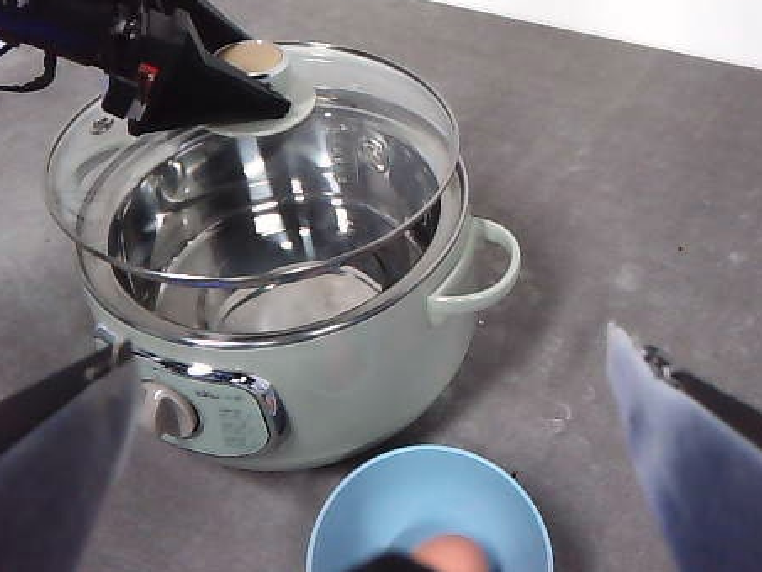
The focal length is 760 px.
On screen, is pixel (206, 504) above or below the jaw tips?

below

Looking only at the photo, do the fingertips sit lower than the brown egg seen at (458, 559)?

no

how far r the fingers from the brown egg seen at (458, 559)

approx 29.6 cm

